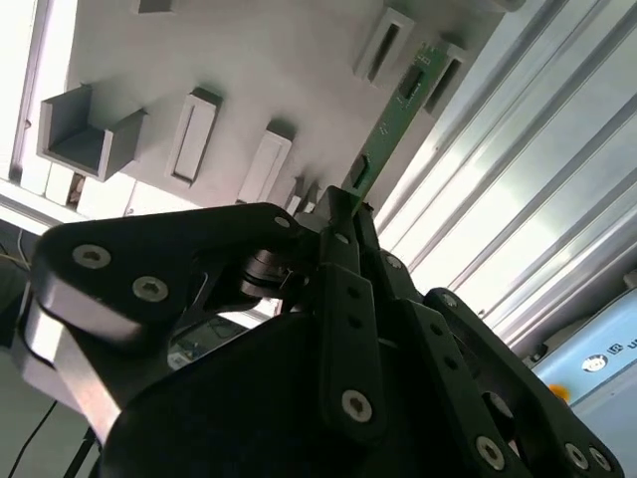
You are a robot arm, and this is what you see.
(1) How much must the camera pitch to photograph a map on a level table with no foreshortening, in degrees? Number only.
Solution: 32
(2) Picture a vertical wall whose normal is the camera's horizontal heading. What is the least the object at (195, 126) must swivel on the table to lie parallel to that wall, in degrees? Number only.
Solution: 65
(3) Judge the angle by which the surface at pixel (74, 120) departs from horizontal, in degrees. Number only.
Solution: 86
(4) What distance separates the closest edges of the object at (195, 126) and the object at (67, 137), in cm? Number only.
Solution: 2
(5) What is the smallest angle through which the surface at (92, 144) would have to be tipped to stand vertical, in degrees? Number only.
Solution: 8
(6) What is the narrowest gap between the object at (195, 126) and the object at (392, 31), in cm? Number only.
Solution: 8
